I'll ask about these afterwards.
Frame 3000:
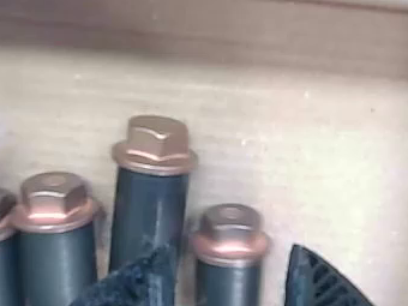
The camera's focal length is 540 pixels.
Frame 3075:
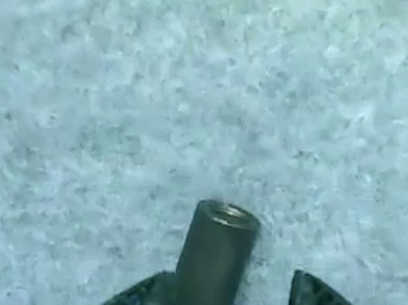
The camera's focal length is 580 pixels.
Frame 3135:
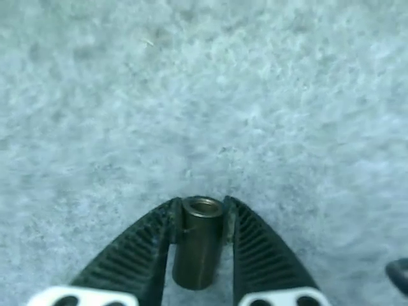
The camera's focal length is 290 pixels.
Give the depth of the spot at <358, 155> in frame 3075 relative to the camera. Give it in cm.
14.9 cm
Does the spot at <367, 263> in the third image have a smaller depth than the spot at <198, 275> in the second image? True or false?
True
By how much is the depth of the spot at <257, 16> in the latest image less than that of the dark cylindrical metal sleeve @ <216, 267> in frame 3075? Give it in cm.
4.8 cm
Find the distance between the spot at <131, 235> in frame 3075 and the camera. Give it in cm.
16.6 cm
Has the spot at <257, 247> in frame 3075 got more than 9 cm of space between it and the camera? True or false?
True
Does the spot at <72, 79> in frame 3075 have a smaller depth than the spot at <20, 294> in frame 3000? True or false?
False
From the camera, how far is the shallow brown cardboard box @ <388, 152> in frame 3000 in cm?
14.1 cm
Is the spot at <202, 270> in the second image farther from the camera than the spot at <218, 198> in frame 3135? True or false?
True
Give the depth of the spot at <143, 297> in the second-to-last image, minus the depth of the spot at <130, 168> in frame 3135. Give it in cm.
-2.2 cm
